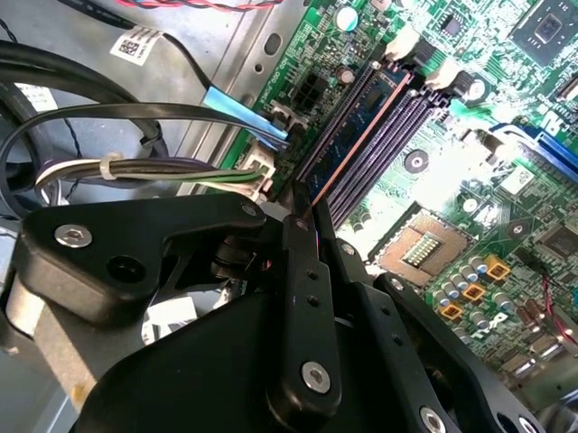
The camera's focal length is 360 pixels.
Prompt: Which one is closer up, the point at <435, 98> or the point at <236, 139>?
Response: the point at <435, 98>

Prompt: What's the depth to the ram near <361, 135>?
Response: roughly 16.0 centimetres

Prompt: Which is closest to the camera between the point at <508, 356> and the point at <49, 32>?
Response: the point at <49, 32>

Prompt: Am I right that the point at <489, 332> is closer to the camera than the point at <196, 235>, or not? Return a boolean.
Response: false

Prompt: Find the distance between the point at <117, 37> and the camera.
Response: roughly 15.5 centimetres

Prompt: I want to know how far the point at <236, 139> is from the ram near <361, 135>.
Response: roughly 5.8 centimetres

